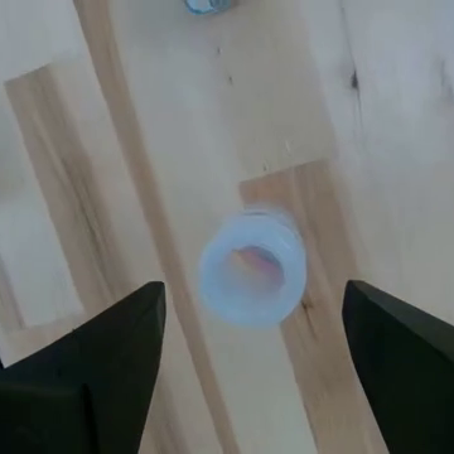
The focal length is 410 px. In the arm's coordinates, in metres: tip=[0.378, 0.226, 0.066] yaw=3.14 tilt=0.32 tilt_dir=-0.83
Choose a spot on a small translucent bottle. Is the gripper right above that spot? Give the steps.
Small translucent bottle: pixel (259, 300)
Going straight down, the gripper lands at: (262, 290)
Error right in the image ≈ -0.001 m
Error up in the image ≈ -0.003 m
Image right, in the arm's axes = (cos(yaw), sin(yaw)) = (cos(3.14), sin(3.14)) = (-1.000, 0.002)
Image up, in the arm's axes = (-sin(yaw), cos(yaw)) = (-0.002, -1.000)
Move = error right * image right + error up * image up = -0.001 * (-1.000, 0.002) + (-0.003) * (-0.002, -1.000) = (0.001, 0.003) m
Goal = tip + move = (0.378, 0.226) + (0.001, 0.003) = (0.379, 0.229) m
Distance to move = sqrt(0.001^2 + 0.003^2) = 0.003 m
Lined up (within 0.02 m)? 0.003 < 0.02, so yes
